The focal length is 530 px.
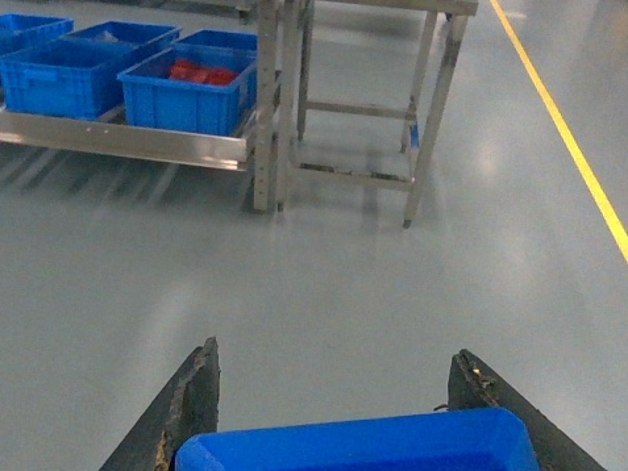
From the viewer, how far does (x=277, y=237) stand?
183.5cm

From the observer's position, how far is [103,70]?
1665 millimetres

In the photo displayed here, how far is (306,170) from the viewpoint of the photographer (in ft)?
6.110

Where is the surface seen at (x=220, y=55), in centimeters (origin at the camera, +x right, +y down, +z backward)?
(-34.0, -65.3, -194.4)

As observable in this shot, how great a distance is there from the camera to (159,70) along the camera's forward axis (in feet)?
6.017

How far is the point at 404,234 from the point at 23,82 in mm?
1345

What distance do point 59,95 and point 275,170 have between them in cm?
74.9

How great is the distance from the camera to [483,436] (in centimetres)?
7.4

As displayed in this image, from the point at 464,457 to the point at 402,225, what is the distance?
6.305ft

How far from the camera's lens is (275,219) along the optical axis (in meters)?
1.922

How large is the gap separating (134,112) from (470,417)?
5.557 feet

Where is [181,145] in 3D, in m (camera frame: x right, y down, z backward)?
(-0.408, -0.276, -1.627)

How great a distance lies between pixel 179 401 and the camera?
0.072 meters

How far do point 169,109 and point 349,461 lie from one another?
165.0 cm

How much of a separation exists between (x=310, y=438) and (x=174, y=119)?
1648 millimetres

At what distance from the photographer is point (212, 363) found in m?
0.086

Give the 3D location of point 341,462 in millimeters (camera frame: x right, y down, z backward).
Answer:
(3, 27, -62)

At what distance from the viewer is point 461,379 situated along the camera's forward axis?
90 millimetres
